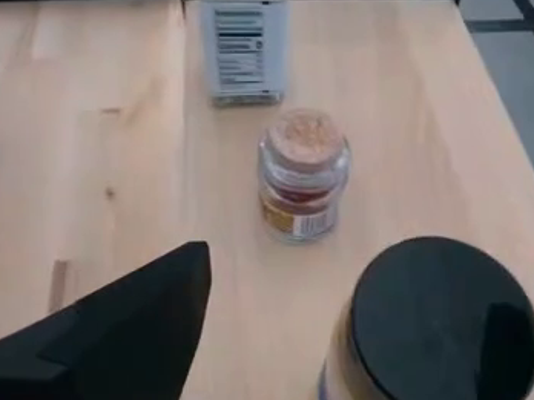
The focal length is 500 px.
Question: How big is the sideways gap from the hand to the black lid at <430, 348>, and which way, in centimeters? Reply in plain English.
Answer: Measured left/right from the fingertips, the black lid at <430, 348> sits 1.1 cm right.

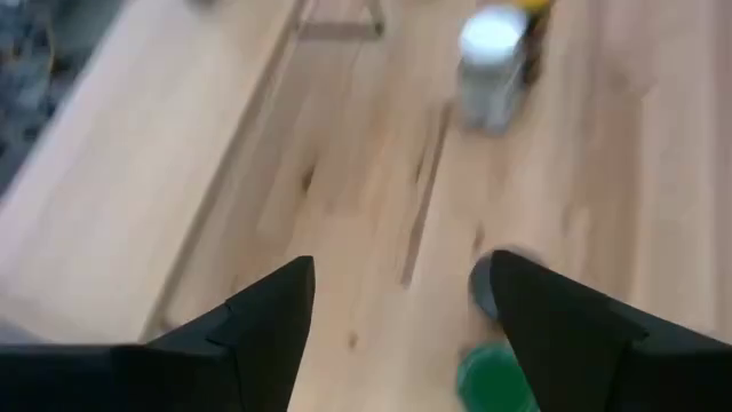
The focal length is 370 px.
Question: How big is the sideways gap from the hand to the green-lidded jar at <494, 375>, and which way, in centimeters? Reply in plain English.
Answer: Measured left/right from the fingertips, the green-lidded jar at <494, 375> sits 5.7 cm right.

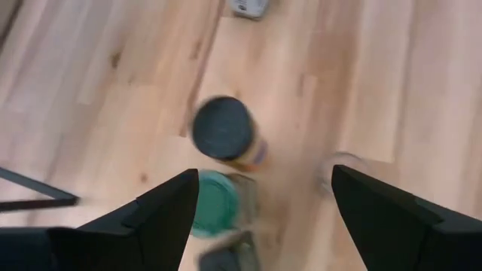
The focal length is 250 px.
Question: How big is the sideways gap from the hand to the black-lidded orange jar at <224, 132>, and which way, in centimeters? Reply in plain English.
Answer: Measured left/right from the fingertips, the black-lidded orange jar at <224, 132> sits 2.3 cm left.

